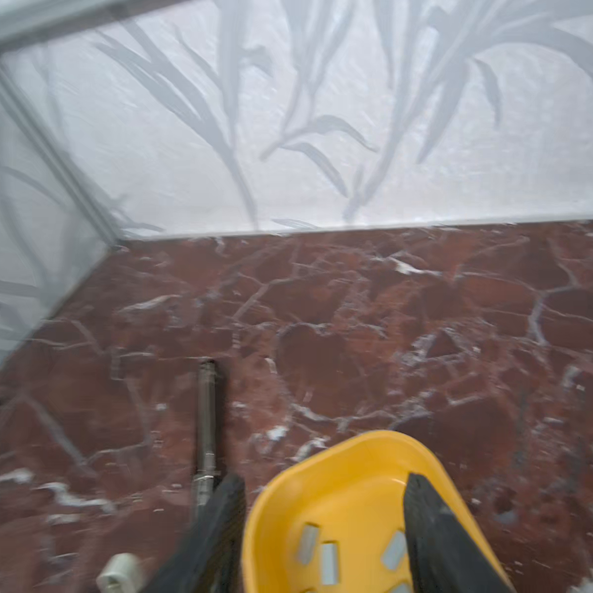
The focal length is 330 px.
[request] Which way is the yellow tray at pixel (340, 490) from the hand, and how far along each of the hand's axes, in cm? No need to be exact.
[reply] Right: 2 cm / down: 21 cm / forward: 15 cm
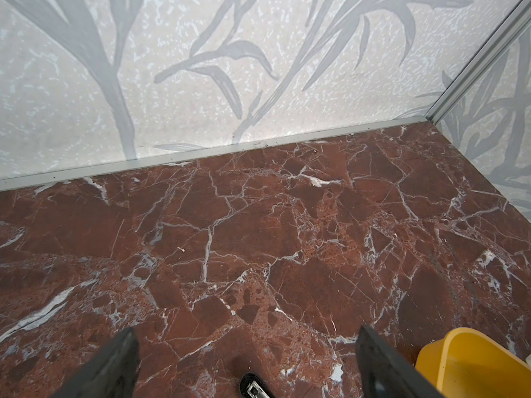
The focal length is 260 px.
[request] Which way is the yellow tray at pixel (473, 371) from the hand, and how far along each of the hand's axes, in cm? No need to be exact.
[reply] Right: 31 cm / down: 27 cm / forward: 14 cm
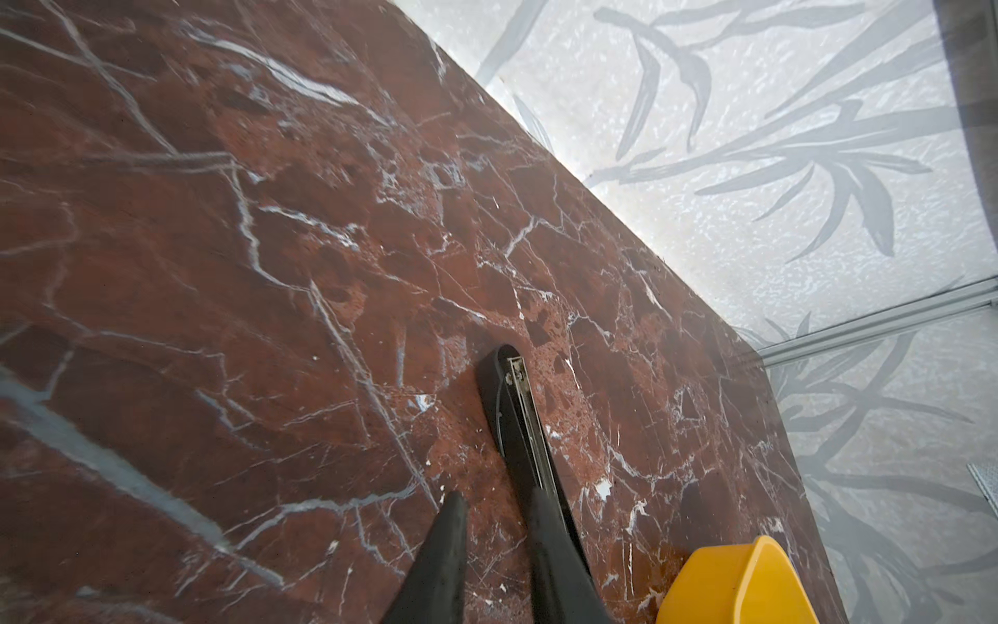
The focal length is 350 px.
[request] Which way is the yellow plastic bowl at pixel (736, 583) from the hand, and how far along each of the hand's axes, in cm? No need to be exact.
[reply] Right: 17 cm / down: 18 cm / forward: 8 cm
